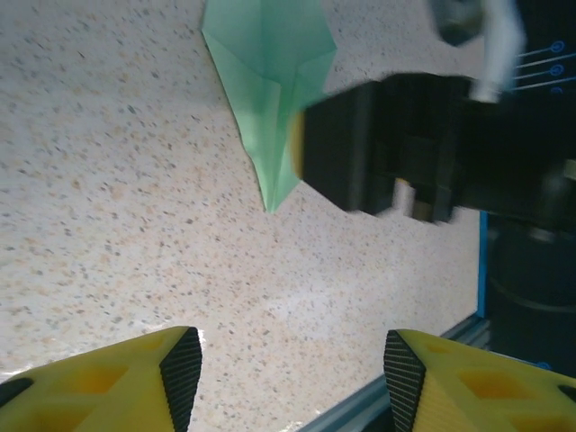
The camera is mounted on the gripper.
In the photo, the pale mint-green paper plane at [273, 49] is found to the left of the gripper.
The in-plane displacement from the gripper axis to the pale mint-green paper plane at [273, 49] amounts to 17 millimeters left and 65 millimeters up.
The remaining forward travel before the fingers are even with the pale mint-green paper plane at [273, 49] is 229 millimeters.
